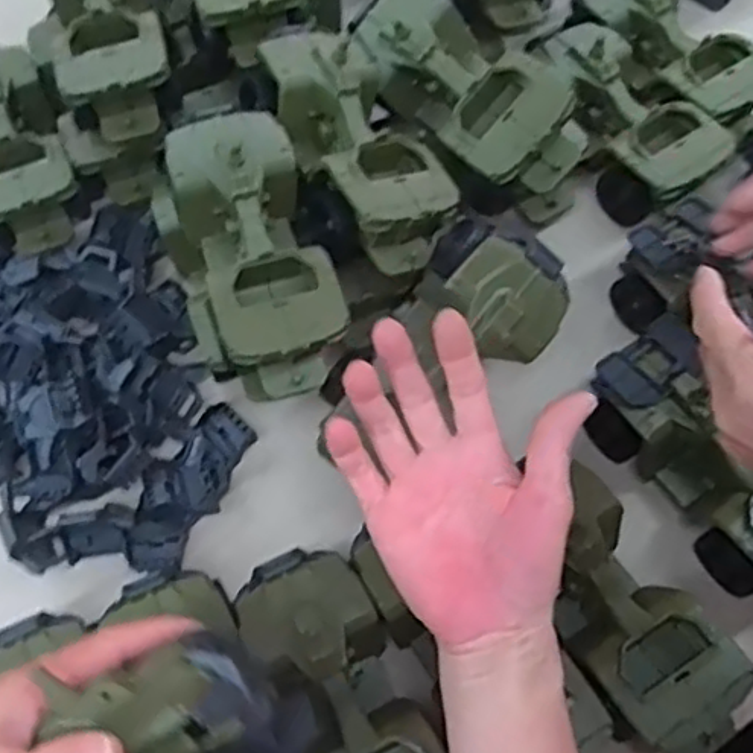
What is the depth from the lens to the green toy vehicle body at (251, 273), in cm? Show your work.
Opposite edges: (201, 120), (297, 395)
Actual size parallel to the image plane ≈ 18.9 cm
Size in the image = √((297 - 201)² + (395 - 120)²) = 291 px
Focal length ≈ 850 px
Depth = focal length × actual size / size in the image = 850 × 18.9 / 291 = 55.2 cm
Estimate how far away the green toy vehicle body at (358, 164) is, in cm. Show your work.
Opposite edges: (264, 42), (427, 262)
Actual size parallel to the image plane ≈ 18.7 cm
Size in the image = √((427 - 264)² + (262 - 42)²) = 274 px
Depth = focal length × actual size / size in the image = 850 × 18.7 / 274 = 58.0 cm
